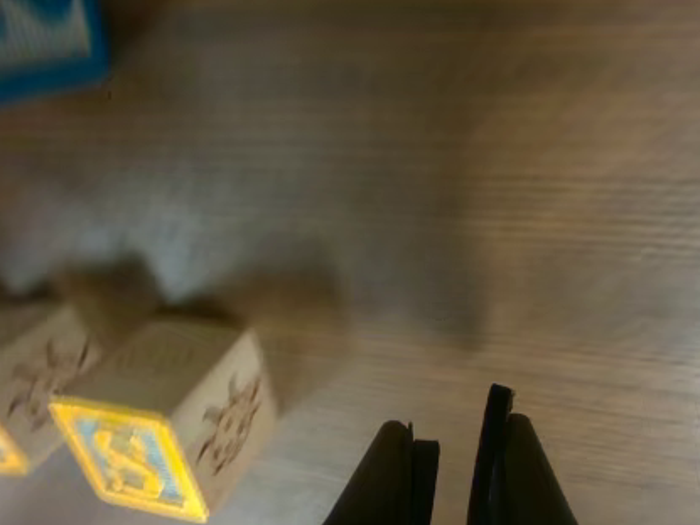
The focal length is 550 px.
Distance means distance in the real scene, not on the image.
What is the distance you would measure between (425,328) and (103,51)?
0.085 meters

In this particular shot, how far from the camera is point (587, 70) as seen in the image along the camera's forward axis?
0.081 meters

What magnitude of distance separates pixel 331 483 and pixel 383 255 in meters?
0.078

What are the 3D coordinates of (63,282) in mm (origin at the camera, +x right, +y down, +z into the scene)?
(-75, 5, 155)

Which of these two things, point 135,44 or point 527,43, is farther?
point 135,44

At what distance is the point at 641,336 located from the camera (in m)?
0.099

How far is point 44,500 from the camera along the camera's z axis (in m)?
0.224

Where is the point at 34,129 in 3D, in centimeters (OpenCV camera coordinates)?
(-7.0, -3.0, 13.1)

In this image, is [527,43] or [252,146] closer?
[527,43]

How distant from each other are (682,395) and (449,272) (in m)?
0.052

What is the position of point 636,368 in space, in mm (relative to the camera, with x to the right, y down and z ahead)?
(57, 21, 103)

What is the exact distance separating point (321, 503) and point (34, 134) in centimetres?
12.1

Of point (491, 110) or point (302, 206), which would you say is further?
point (302, 206)

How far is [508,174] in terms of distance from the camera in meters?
0.094

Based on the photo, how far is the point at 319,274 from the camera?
120 mm

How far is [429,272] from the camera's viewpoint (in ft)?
0.360

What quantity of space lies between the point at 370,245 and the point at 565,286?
0.039 m

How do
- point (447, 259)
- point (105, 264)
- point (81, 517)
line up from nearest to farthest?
point (447, 259) < point (105, 264) < point (81, 517)

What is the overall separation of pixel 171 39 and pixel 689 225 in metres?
0.100

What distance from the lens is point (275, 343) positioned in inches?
5.34

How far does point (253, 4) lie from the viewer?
3.83 inches

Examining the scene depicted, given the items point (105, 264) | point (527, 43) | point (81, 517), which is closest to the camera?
point (527, 43)

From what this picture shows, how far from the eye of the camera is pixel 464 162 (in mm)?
96
